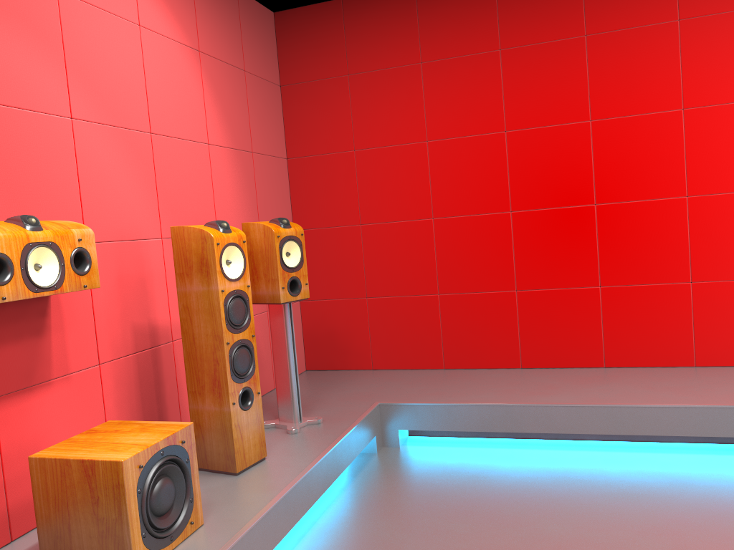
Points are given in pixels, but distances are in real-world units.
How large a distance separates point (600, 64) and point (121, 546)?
11.4 feet

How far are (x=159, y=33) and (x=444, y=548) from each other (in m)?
2.67

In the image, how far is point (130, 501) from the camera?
1841mm

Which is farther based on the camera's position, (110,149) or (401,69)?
(401,69)

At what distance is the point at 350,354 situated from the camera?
4413 mm

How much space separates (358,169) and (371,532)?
2448 mm

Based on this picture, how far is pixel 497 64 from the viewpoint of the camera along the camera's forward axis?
3930mm

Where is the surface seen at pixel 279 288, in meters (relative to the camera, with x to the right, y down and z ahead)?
(-0.42, 0.07, 3.06)

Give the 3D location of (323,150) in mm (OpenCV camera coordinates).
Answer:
(-296, -853, 4337)

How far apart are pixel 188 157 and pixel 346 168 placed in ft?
4.21

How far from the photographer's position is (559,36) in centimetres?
381

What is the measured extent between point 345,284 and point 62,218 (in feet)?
7.19

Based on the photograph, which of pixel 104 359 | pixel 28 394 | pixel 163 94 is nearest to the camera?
pixel 28 394

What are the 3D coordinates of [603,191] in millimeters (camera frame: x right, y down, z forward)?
(1419, -500, 3808)

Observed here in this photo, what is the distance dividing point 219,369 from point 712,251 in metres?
2.85

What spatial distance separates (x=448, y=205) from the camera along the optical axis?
13.5ft

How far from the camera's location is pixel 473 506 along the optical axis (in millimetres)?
2708

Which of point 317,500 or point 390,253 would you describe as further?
point 390,253

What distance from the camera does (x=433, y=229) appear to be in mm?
4151

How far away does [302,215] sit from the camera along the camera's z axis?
174 inches

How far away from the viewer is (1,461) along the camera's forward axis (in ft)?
7.05

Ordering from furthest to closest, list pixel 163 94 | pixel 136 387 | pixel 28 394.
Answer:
pixel 163 94, pixel 136 387, pixel 28 394
